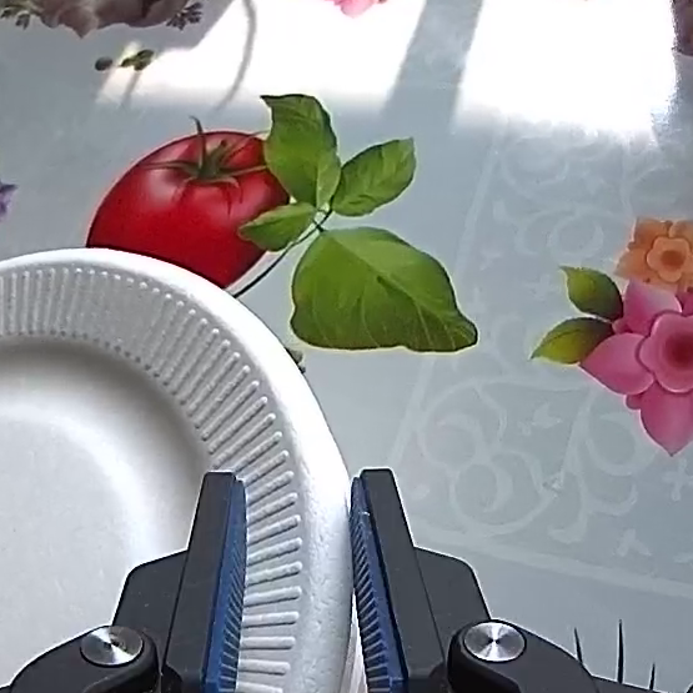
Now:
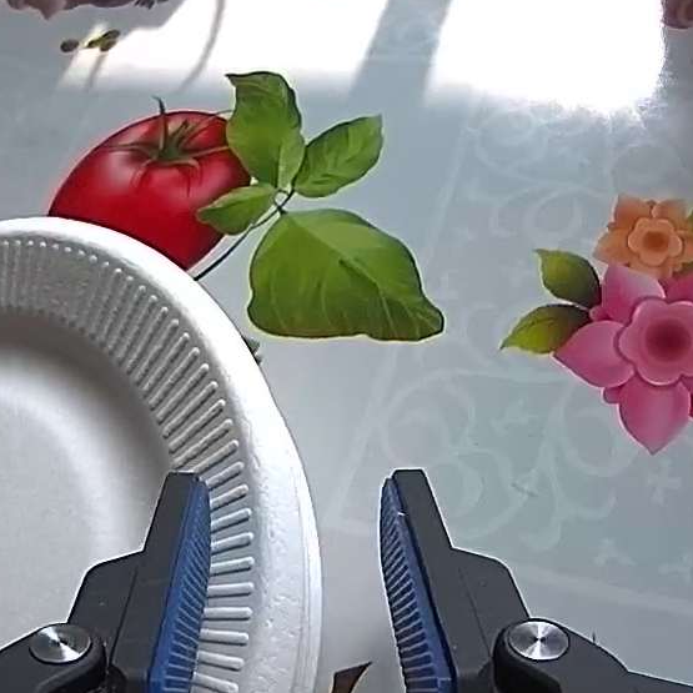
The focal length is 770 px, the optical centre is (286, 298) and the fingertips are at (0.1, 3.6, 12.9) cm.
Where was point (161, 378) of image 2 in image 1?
[204, 395]
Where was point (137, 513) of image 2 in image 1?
[175, 525]
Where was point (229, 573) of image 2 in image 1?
[276, 579]
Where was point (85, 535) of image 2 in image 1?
[119, 548]
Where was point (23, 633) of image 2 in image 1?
[69, 636]
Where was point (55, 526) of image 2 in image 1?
[88, 541]
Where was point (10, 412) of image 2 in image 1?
[46, 433]
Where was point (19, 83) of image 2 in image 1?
[56, 100]
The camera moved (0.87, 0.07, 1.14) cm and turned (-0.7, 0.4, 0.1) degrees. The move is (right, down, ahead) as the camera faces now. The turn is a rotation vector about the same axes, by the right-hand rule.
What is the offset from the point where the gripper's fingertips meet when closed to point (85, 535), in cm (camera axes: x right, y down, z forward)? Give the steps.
Match in image 1: (119, 548)
Lens distortion: too large to triangulate
Depth by eye ~ 14.5 cm
Right of the camera ~ -4.0 cm
Down from the camera ~ 4.7 cm
From the fingertips = (right, down, depth) - fingertips = (-4.0, 4.7, 14.5) - (0.1, 3.6, 12.9) = (-4.1, 1.1, 1.6) cm
Between the fingers? maybe
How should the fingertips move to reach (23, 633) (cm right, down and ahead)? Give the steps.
Match in image 1: (69, 636)
Lens distortion: too large to triangulate
Depth by eye ~ 13.8 cm
Right of the camera ~ -5.3 cm
Down from the camera ~ 6.7 cm
From the fingertips = (right, down, depth) - fingertips = (-5.3, 6.7, 13.8) - (0.1, 3.6, 12.9) = (-5.4, 3.1, 0.9) cm
Between the fingers? no
